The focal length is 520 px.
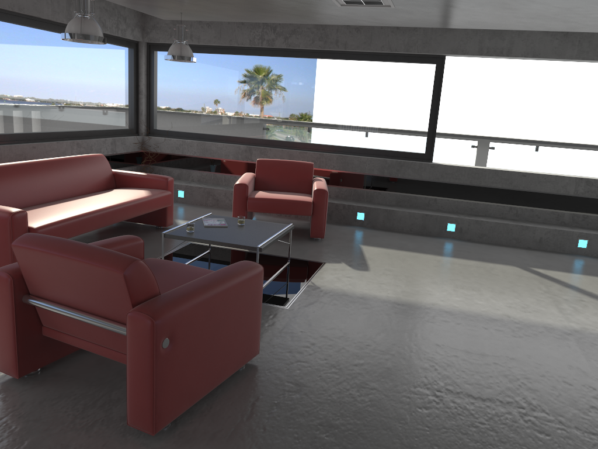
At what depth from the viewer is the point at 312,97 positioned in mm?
7904

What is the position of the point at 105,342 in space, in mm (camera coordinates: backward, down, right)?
(-2771, 630, -1033)

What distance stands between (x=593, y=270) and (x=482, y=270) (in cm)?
145

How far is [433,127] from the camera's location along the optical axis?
7454mm

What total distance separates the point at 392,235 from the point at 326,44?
2.93 metres

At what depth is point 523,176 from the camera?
7128 mm

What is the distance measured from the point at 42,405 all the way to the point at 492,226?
5.89 metres

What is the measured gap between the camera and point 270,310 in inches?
167

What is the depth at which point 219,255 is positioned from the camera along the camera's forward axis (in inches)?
222

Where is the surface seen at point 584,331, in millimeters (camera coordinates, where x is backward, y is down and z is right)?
(-4276, 880, 2356)

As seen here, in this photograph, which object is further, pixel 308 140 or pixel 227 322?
pixel 308 140

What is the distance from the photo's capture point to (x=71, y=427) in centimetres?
261

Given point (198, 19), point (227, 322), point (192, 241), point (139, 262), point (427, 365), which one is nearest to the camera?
point (139, 262)

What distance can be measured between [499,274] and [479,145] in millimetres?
4370

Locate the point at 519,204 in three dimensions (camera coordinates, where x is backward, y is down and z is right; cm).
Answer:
(-722, -28, 307)

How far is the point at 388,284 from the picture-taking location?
16.7 feet

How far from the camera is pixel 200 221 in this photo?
17.4 ft

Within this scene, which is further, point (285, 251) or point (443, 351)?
point (285, 251)

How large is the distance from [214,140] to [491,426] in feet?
21.5

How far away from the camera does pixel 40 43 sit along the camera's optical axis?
6.45 m

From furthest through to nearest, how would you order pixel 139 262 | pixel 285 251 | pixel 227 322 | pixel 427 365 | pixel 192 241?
1. pixel 285 251
2. pixel 192 241
3. pixel 427 365
4. pixel 227 322
5. pixel 139 262

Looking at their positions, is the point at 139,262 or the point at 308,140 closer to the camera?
the point at 139,262

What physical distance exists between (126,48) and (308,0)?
4.25 meters
